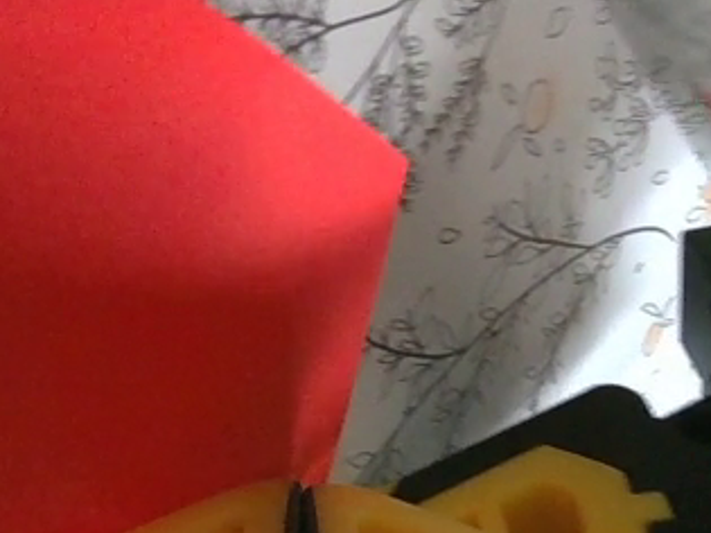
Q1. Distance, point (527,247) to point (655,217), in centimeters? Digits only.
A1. 5.5

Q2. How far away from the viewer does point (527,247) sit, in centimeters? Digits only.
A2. 15.4

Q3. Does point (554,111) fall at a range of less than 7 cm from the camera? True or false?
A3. False

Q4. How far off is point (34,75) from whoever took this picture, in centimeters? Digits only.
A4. 6.8

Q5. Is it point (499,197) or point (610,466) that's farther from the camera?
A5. point (499,197)

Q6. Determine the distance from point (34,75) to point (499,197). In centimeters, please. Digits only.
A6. 8.9

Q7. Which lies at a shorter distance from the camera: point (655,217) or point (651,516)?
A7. point (651,516)

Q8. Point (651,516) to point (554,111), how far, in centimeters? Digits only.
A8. 6.9

